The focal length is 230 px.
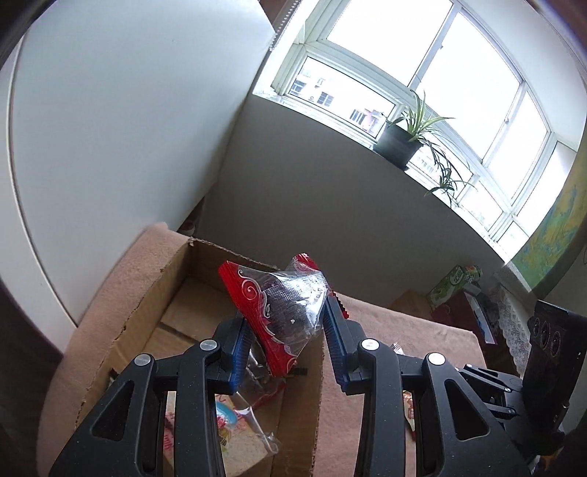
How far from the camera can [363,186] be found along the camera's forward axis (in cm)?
69.9

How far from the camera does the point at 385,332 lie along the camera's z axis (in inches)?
13.50

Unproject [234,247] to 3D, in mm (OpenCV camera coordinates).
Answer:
(-218, 16, 871)

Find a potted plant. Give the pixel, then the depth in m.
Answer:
[400,143], 0.607 m

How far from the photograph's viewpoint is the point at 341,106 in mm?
1210

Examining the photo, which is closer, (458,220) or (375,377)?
(375,377)

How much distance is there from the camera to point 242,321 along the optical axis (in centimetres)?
9.4

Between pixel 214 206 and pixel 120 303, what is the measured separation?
609 mm

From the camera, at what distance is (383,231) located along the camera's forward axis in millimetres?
799

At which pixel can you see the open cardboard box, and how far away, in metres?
(150, 295), 0.171 metres

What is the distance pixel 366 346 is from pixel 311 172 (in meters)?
0.66

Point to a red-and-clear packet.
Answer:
[283,305]

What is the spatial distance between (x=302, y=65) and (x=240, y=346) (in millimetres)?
1454

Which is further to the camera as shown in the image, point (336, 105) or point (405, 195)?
point (336, 105)

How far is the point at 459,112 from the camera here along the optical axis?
1.07 m

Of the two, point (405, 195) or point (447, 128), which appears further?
point (447, 128)

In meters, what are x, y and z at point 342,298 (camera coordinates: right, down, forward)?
(0.088, 0.092, 0.362)

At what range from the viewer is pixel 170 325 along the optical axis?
0.20 meters

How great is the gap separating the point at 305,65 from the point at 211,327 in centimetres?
144.4

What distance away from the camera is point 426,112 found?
1.10 meters
